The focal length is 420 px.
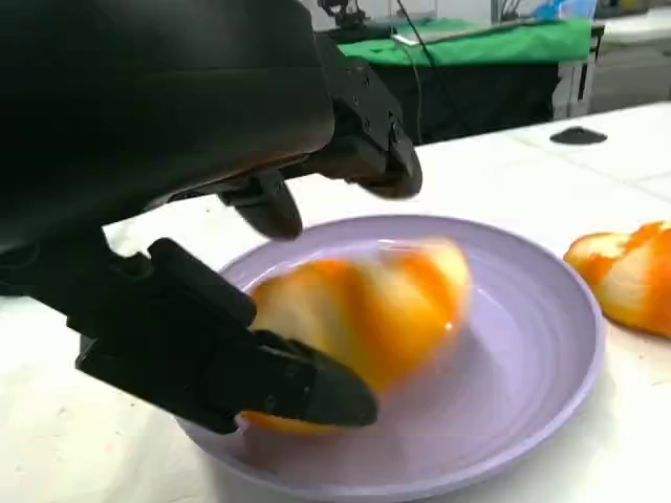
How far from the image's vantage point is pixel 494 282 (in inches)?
9.03

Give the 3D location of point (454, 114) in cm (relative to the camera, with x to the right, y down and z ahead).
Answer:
(21.6, -26.5, 78.6)

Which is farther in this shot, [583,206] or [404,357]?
[583,206]

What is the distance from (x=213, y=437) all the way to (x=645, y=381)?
0.177 m

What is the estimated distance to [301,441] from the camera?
0.536ft

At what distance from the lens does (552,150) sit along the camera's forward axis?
1.465ft

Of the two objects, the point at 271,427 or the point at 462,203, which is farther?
the point at 462,203

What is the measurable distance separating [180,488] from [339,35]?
1179 mm

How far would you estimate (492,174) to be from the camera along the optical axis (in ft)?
1.335

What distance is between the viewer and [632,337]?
192 mm

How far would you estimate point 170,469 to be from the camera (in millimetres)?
165

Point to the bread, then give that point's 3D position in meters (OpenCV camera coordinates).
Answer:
(362,315), at (0.008, 0.024, 0.155)

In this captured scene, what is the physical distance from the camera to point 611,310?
0.199 meters

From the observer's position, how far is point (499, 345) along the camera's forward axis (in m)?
0.195

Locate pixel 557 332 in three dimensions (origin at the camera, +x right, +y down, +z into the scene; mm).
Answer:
(98, 36, 186)

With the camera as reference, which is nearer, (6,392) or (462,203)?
(6,392)

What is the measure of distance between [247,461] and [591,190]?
33.6 cm

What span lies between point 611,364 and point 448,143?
387mm
